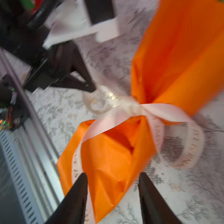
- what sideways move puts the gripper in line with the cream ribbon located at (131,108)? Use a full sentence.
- The left/right displacement of the cream ribbon located at (131,108) relative to the tool tip is 1.2 in right.
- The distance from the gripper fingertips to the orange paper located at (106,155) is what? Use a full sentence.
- Right now, the orange paper located at (106,155) is 4.1 in from the gripper tips.
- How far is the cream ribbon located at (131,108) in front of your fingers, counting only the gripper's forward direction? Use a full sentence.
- Along where the gripper points, the separation between its tips and the cream ribbon located at (131,108) is 4.3 in.
